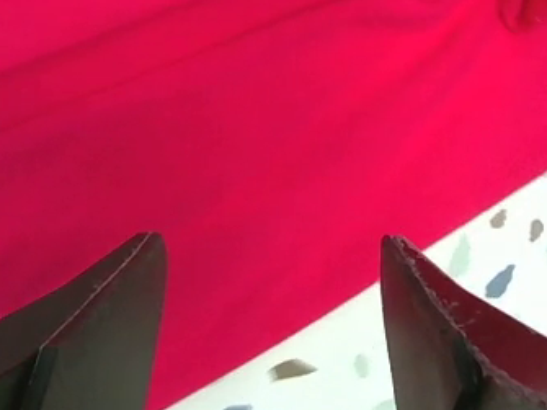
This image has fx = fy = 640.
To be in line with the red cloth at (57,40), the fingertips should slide 0.067 m to the left.
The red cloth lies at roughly 0.193 m from the camera.
